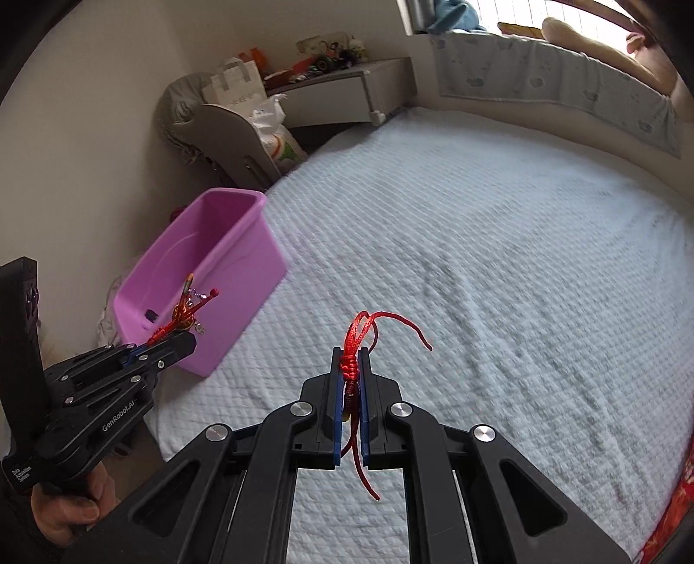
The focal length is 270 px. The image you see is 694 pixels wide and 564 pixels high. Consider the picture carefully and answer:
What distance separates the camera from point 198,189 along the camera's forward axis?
1.285 meters

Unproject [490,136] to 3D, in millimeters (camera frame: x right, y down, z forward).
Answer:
(500, -562, 719)

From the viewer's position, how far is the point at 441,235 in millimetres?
514

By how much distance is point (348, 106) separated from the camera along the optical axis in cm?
77.8

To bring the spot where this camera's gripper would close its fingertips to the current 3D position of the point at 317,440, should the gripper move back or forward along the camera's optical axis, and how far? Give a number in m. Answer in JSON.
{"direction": "back", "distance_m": 0.061}

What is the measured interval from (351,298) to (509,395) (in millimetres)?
317

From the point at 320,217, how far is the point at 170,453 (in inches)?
25.58

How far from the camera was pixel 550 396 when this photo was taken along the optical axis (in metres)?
0.295

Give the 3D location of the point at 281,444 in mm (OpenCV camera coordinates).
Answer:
(-17, 38, 60)

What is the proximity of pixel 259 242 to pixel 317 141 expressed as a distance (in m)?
0.809

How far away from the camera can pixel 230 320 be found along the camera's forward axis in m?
0.467

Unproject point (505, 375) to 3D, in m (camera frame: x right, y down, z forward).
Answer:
(0.237, 0.119, 0.338)

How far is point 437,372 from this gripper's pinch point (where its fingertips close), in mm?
288

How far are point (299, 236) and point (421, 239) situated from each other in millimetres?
289

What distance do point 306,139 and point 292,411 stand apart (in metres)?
1.195

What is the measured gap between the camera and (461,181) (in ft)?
1.986

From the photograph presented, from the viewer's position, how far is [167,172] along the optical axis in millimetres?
1075

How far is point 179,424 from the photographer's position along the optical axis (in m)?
0.415

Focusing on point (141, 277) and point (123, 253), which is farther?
point (123, 253)

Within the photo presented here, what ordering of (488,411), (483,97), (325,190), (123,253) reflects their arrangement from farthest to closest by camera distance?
(123,253)
(483,97)
(325,190)
(488,411)

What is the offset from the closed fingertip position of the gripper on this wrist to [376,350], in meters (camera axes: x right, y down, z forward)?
(0.044, 0.051, 0.291)

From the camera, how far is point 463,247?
484 millimetres

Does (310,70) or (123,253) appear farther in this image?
(123,253)

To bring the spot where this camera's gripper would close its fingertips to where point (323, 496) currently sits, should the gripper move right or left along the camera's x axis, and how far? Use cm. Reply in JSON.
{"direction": "left", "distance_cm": 3.6}

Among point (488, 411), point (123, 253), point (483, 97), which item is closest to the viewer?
point (488, 411)

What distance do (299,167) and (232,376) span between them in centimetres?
70.6

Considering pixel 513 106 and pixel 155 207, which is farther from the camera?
pixel 155 207
